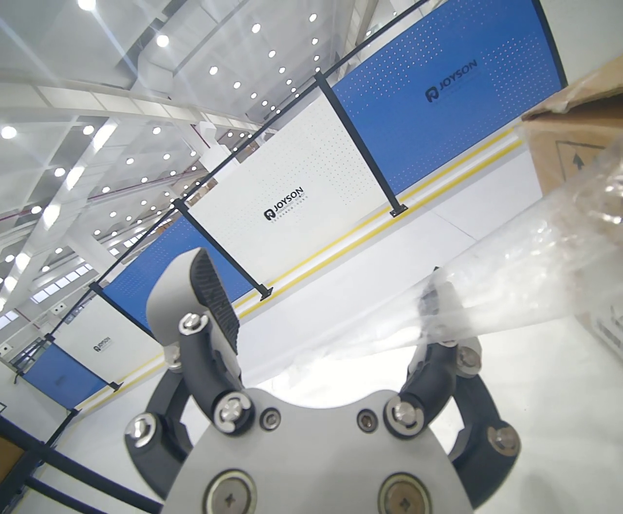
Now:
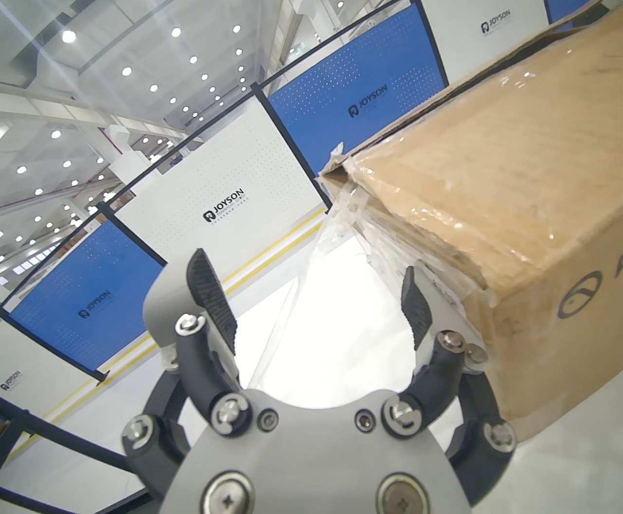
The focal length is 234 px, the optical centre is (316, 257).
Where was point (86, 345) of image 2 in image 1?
hidden
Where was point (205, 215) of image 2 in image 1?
[266, 213]
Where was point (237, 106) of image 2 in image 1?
[302, 98]
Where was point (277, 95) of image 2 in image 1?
[342, 83]
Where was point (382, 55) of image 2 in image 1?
[473, 25]
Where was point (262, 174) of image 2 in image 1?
[323, 170]
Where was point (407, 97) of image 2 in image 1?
[505, 74]
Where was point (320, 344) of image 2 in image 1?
out of view
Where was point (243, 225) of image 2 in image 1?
[302, 223]
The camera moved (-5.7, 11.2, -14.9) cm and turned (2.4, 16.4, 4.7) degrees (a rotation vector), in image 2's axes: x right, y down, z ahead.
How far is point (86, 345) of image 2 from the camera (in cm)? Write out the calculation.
Same point in image 1: hidden, so can't triangulate
Estimated depth: about 190.9 cm
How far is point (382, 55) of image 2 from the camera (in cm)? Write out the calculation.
Same point in image 1: (473, 25)
Lens distortion: too large to triangulate
Estimated depth: about 178.2 cm
